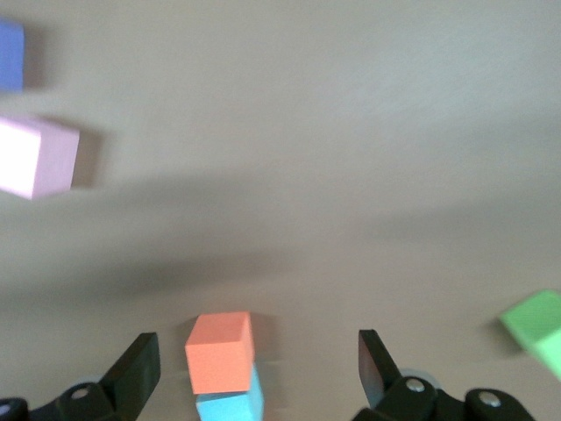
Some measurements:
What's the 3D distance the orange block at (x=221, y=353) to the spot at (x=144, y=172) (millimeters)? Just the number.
210
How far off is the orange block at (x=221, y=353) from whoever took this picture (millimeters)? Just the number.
345
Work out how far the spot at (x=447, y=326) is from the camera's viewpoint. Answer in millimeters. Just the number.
403
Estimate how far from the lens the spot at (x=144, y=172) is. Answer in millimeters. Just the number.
374
